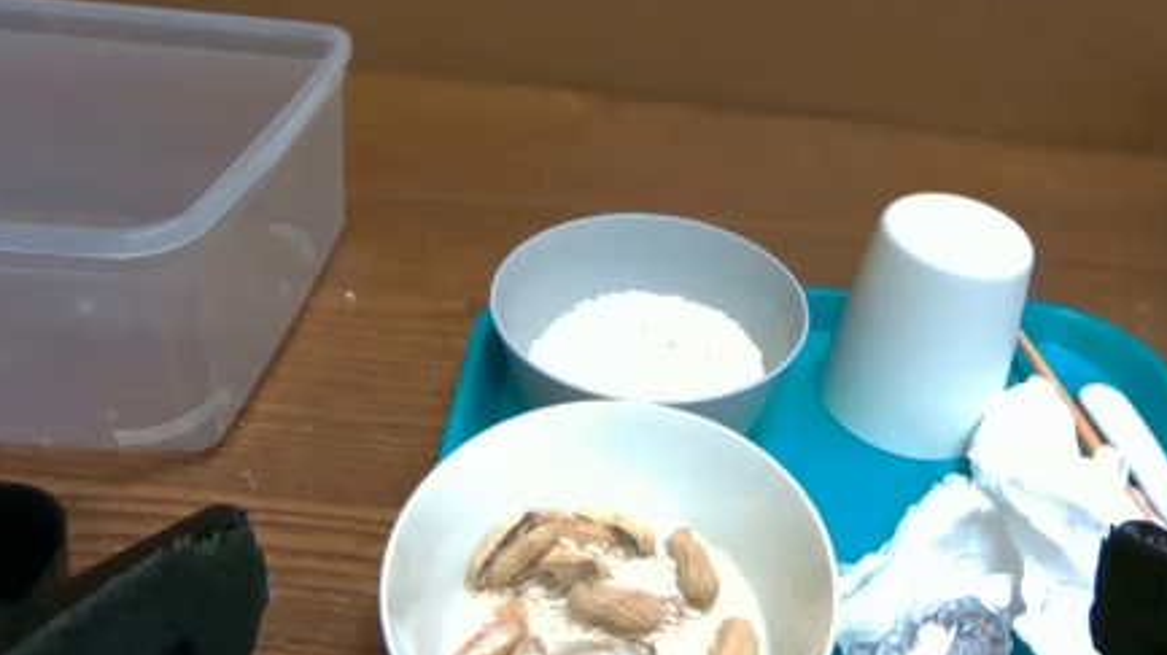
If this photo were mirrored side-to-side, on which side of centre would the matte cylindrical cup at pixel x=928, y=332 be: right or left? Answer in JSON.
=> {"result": "left"}
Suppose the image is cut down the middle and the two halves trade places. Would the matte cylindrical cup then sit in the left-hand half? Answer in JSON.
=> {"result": "yes"}
